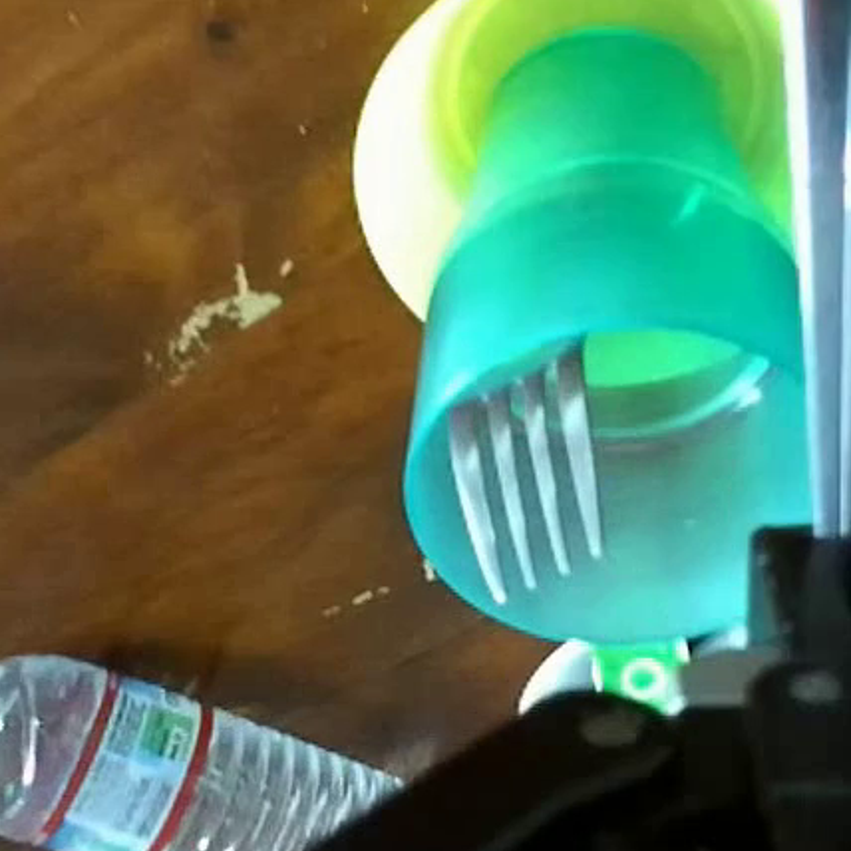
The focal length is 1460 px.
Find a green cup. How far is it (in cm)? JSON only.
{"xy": [621, 257], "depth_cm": 26.0}
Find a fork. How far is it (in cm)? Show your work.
Position in the image: (498, 420)
Edge pixels: (456, 486), (596, 463)
Size in the image = √((596 - 456)² + (486 - 463)²) = 142 px
Physical size ≈ 2.7 cm
Depth = focal length × physical size / size in the image = 1460 × 2.7 / 142 = 27.8 cm
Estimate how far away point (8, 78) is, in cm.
37.3
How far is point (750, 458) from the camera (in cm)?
28.8
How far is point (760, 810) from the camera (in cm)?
10.6
